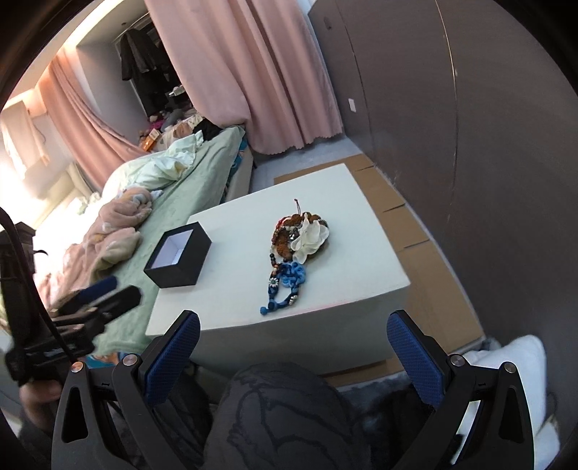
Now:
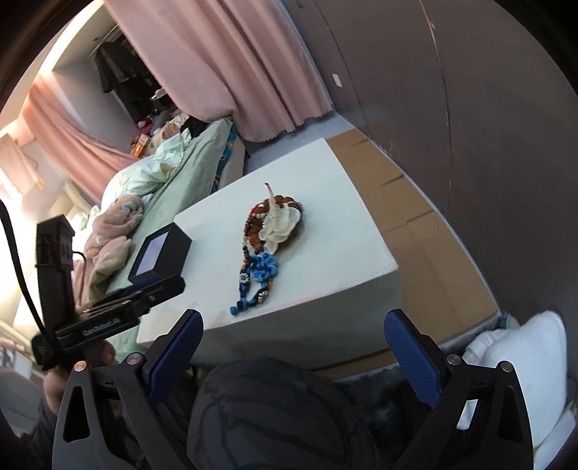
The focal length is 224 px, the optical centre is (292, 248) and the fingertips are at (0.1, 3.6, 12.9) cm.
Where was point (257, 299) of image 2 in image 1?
[288, 302]
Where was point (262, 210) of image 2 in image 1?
[290, 223]
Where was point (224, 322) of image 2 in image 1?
[252, 321]
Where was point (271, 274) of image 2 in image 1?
[300, 281]
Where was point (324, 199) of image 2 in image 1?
[347, 220]
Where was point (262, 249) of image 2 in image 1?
[291, 258]
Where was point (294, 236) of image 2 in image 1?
[320, 250]
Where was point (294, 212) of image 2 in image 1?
[323, 229]
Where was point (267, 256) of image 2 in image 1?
[297, 265]
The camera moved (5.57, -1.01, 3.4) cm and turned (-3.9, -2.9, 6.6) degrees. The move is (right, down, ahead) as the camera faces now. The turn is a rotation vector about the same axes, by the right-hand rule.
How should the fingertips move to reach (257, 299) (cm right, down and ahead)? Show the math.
Same point in image 1: (288, 302)
Lens distortion: small
Without the rotation = (288, 302) rotated by (3.9, 2.9, -6.6) degrees = (305, 286)
Parallax in x = 305 - 257 = 48 px
Pixels from centre = 305 - 292 = 13 px
Depth = (focal length · move right - pixels from centre · move ahead) / parallax = (224 · 5.57 - 13 · 3.4) / 48 = (1247.68 - 44.2) / 48 = 1203.48 / 48 = 25.1 cm
Right of the camera ≈ -4.1 cm
Down from the camera ≈ 5.9 cm
Offset = (right, down, depth) - fingertips = (-4.1, 5.9, 25.1) - (0.1, 3.6, 12.9) = (-4.2, 2.3, 12.2) cm
Between the fingers? no
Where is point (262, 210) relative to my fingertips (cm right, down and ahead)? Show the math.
Same point in image 1: (290, 223)
Lens distortion: small
Without the rotation = (290, 223) rotated by (3.9, 2.9, -6.6) degrees = (298, 207)
Parallax in x = 298 - 262 = 36 px
Pixels from centre = 298 - 292 = 6 px
Depth = (focal length · move right - pixels from centre · move ahead) / parallax = (224 · 5.57 - 6 · 3.4) / 36 = (1247.68 - 20.4) / 36 = 1227.28 / 36 = 34.1 cm
Right of the camera = (x - centre x) · depth / focal length = (262 - 292) · 34.1 / 224 = -4.6 cm
Down from the camera = (y - centre y) · depth / focal length = (210 - 248) · 34.1 / 224 = -5.8 cm
Offset = (right, down, depth) - fingertips = (-4.6, -5.8, 34.1) - (0.1, 3.6, 12.9) = (-4.7, -9.4, 21.2) cm
Between the fingers? no
